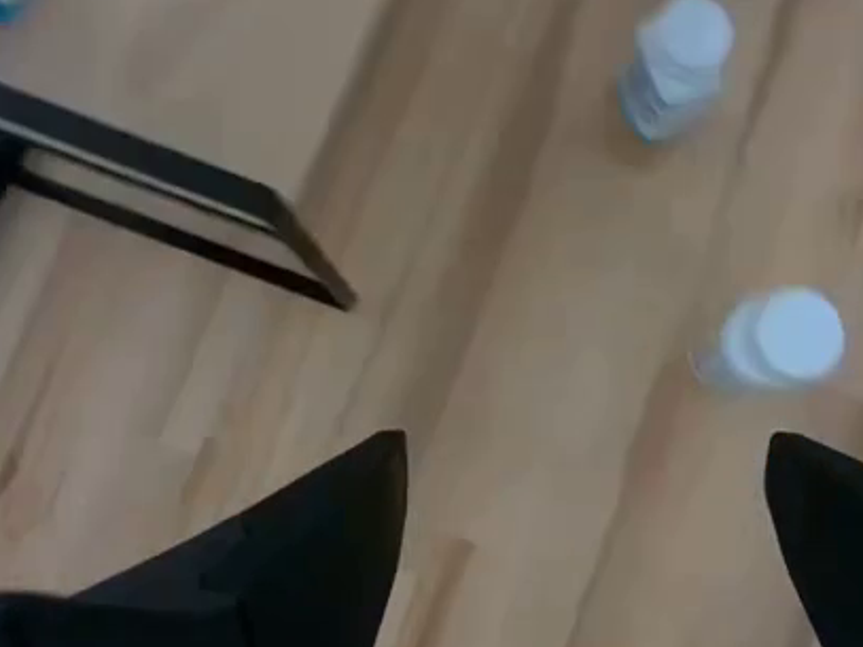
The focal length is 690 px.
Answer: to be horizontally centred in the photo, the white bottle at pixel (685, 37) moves left.
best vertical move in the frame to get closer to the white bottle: up
